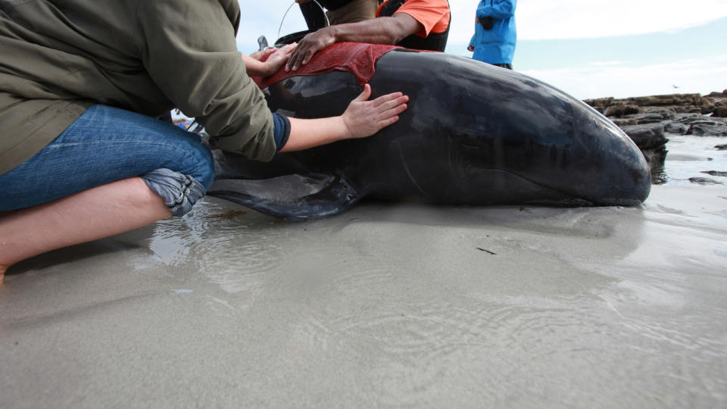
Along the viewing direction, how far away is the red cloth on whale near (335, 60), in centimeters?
146.0 cm.
